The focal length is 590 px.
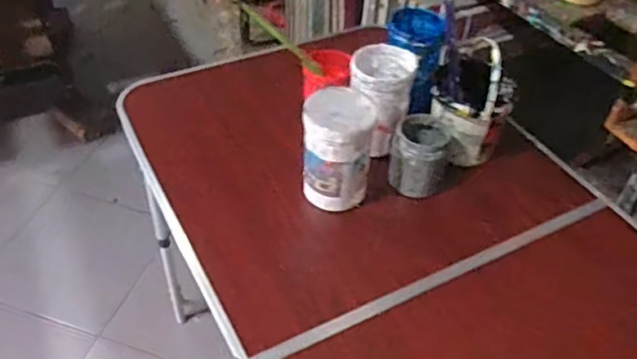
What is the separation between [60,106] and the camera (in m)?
2.082

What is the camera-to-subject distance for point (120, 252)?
1.574m

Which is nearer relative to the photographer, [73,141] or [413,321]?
[413,321]

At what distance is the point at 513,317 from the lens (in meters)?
0.740

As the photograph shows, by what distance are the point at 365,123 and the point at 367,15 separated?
3.003 ft

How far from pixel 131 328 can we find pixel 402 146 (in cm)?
92.5

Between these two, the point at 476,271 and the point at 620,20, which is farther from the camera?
the point at 620,20

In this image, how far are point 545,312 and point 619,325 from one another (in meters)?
0.091

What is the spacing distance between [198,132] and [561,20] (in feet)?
2.358

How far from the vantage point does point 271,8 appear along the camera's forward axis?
7.475 feet

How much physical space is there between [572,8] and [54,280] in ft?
4.539

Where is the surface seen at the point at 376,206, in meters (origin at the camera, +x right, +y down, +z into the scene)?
(0.088, 0.041, 0.912)

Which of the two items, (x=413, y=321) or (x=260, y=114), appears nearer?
(x=413, y=321)

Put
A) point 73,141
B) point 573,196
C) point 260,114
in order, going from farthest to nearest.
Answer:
point 73,141, point 260,114, point 573,196

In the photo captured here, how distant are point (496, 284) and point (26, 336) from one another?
1223mm

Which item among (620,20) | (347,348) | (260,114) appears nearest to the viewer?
(347,348)

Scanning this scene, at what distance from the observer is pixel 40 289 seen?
1.543 m

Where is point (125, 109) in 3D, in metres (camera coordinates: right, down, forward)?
(-0.314, -0.114, 0.966)

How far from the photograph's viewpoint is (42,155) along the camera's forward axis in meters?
1.758

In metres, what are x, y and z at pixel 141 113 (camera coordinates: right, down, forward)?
(-0.287, -0.107, 0.963)

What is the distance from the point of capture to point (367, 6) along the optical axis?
1.589m

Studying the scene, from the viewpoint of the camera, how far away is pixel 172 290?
54.56 inches

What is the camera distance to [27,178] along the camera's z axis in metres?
1.727
